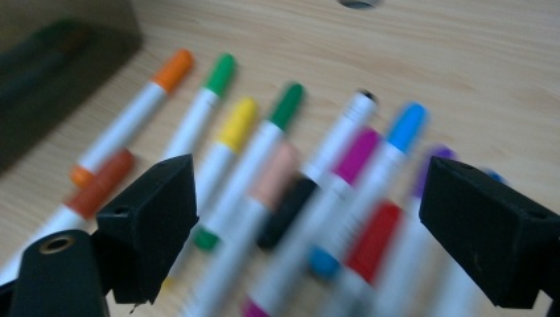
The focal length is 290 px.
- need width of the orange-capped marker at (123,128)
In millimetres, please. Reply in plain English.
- To fit around the orange-capped marker at (123,128), the fingers should spread 16 mm.
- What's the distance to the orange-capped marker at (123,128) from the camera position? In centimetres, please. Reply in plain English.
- The orange-capped marker at (123,128) has a depth from the camera of 20.1 cm.
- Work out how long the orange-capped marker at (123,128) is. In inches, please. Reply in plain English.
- Measured along its longest side, the orange-capped marker at (123,128) is about 5.2 in.
